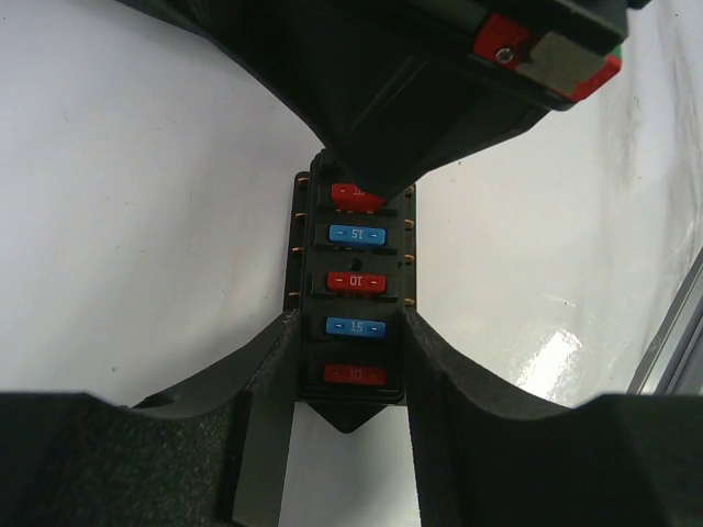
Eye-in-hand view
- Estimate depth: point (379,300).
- approximately 14.4 centimetres
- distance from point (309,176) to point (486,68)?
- approximately 11.8 centimetres
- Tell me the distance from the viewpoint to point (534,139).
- approximately 20.5 centimetres
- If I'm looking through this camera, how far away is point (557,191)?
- approximately 19.8 centimetres
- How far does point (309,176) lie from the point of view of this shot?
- approximately 17.3 centimetres
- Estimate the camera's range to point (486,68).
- approximately 6.1 centimetres
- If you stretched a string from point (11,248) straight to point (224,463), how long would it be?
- approximately 16.4 centimetres
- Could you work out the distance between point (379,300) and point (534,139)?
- approximately 12.3 centimetres
